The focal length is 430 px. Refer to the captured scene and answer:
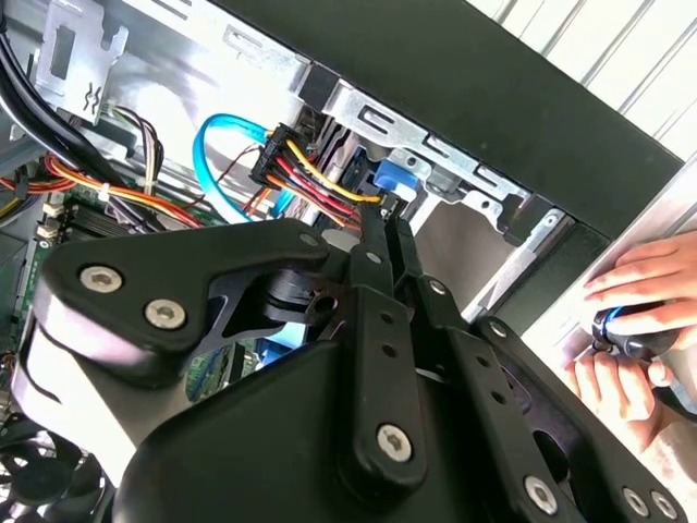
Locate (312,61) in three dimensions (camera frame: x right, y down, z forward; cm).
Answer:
(-1.1, -6.1, 13.1)

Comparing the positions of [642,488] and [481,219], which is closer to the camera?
[642,488]

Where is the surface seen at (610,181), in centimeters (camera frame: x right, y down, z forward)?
(9.4, -2.8, 15.2)

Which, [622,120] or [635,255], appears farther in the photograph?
[635,255]

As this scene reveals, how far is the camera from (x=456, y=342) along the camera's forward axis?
0.327 feet

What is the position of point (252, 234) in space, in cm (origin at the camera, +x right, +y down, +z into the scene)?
(-2.2, -0.6, 10.1)

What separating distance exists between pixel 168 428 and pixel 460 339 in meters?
0.066

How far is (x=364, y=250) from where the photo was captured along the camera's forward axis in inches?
4.91

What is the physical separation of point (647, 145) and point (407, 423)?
13.7cm

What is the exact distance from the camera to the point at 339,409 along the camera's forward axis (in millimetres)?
73

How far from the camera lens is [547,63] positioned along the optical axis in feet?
0.431

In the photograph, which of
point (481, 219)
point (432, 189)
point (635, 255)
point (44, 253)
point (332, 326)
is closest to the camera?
point (332, 326)

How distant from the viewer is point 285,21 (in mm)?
123

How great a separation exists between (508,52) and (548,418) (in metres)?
0.104

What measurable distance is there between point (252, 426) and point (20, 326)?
40.9 cm

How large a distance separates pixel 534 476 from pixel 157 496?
55 mm

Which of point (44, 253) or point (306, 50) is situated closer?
point (306, 50)

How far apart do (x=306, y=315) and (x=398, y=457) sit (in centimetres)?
5.6

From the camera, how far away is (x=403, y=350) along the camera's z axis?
8.7cm

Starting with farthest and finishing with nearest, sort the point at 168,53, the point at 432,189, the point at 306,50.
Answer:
the point at 168,53, the point at 432,189, the point at 306,50

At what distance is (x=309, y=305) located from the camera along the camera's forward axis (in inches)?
4.48

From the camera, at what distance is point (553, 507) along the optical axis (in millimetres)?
64

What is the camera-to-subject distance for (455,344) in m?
0.099
